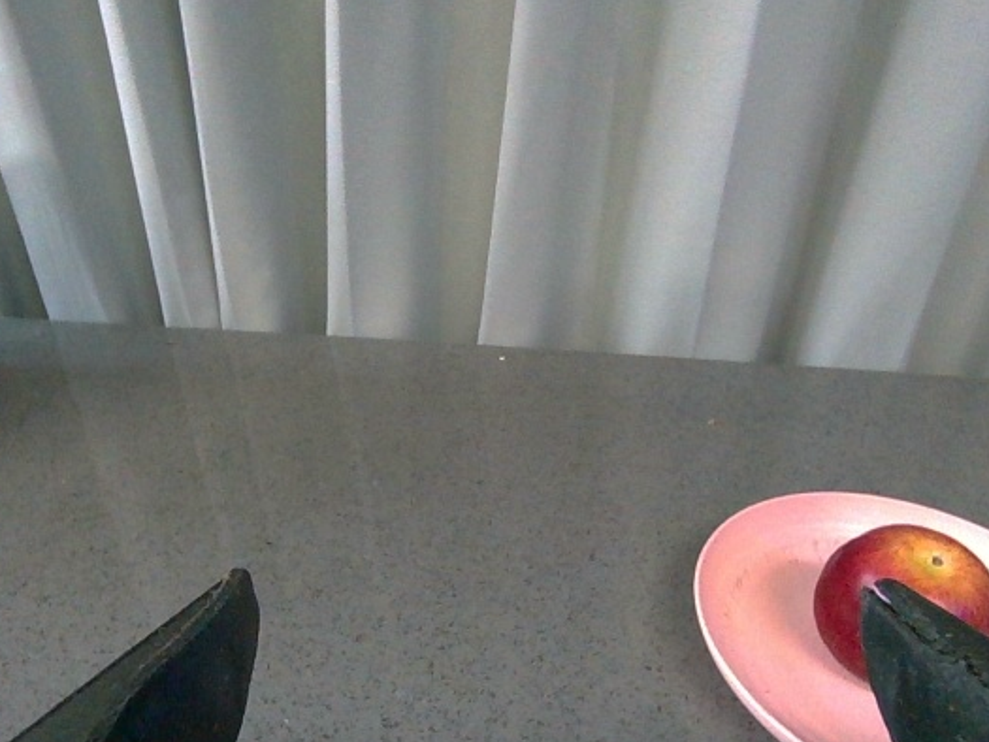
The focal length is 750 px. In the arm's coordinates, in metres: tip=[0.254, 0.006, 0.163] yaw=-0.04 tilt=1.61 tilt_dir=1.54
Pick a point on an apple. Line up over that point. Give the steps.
Apple: pixel (925, 560)
Going straight down, the gripper lands: below the picture
Gap right in the picture ≈ 0.211 m
Gap up in the picture ≈ 0.216 m
Picture right, in the arm's axes = (cos(yaw), sin(yaw)) = (cos(-0.04), sin(-0.04)) = (0.999, -0.040)
Picture up, in the arm's axes = (-sin(yaw), cos(yaw)) = (0.040, 0.999)
Move = gap right × picture right + gap up × picture up = 0.211 × (0.999, -0.040) + 0.216 × (0.040, 0.999) = (0.219, 0.207) m
Target = tip + move = (0.254, 0.006) + (0.219, 0.207) = (0.473, 0.213) m
Distance to move = √(0.219² + 0.207²) = 0.301 m
Lined up before moving (within 0.02 m)? 0.301 ≥ 0.02, so no
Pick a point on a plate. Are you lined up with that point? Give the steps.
Plate: pixel (762, 560)
Going straight down, the gripper lands: below the picture
Gap right in the picture ≈ 0.168 m
Gap up in the picture ≈ 0.296 m
Picture right, in the arm's axes = (cos(yaw), sin(yaw)) = (cos(-0.04), sin(-0.04)) = (0.999, -0.040)
Picture up, in the arm's axes = (-sin(yaw), cos(yaw)) = (0.040, 0.999)
Move = gap right × picture right + gap up × picture up = 0.168 × (0.999, -0.040) + 0.296 × (0.040, 0.999) = (0.180, 0.289) m
Target = tip + move = (0.254, 0.006) + (0.180, 0.289) = (0.434, 0.295) m
Distance to move = √(0.180² + 0.289²) = 0.340 m
Lined up (within 0.02 m)? 0.340 ≥ 0.02, so no
